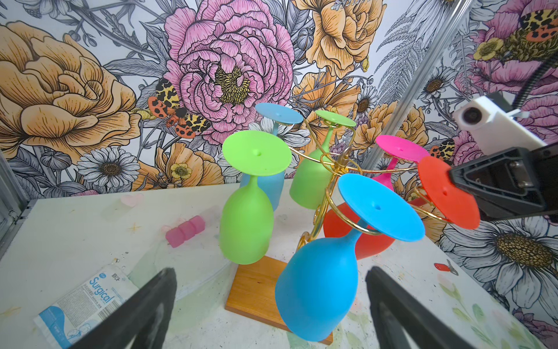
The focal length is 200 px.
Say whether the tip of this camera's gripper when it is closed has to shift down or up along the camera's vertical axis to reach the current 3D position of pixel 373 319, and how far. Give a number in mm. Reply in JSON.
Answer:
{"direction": "down", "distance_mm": 17}

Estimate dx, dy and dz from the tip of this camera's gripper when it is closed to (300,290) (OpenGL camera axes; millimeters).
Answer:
(29, -70, -113)

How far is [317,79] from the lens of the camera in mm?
618

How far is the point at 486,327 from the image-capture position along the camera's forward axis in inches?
19.40

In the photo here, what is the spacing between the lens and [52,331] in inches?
11.88

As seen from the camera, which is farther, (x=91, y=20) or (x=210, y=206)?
(x=210, y=206)

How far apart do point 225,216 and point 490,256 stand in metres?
0.872

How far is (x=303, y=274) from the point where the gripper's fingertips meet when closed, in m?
0.132

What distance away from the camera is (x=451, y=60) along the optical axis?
69.9 centimetres

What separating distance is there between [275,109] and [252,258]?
0.214 meters

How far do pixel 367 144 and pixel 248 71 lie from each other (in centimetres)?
64.8

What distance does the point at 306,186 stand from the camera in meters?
0.383

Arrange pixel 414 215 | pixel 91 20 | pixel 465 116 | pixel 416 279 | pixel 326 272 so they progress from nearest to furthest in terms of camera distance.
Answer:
1. pixel 414 215
2. pixel 326 272
3. pixel 465 116
4. pixel 91 20
5. pixel 416 279

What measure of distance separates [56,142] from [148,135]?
0.181 meters

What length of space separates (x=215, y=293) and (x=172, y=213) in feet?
0.768

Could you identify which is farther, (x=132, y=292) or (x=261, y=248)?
(x=132, y=292)

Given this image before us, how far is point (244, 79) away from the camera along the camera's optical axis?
529 mm

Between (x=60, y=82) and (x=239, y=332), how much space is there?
1.877 feet

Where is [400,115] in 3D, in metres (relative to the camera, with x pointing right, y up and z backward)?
(0.552, 0.216, -0.851)

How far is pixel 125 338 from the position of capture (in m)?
0.060

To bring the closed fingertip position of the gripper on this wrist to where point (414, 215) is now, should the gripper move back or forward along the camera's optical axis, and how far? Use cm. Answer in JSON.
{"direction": "forward", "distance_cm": 7.8}

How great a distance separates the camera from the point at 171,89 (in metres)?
0.473

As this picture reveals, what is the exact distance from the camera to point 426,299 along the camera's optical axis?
0.512m

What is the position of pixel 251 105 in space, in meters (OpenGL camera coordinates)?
(-0.063, 0.175, -0.578)

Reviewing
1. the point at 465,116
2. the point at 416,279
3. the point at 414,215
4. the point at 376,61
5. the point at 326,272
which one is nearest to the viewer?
the point at 414,215

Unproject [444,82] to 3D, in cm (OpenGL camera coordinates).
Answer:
(63.1, 29.7, -71.9)

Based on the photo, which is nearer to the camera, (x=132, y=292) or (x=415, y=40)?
(x=132, y=292)
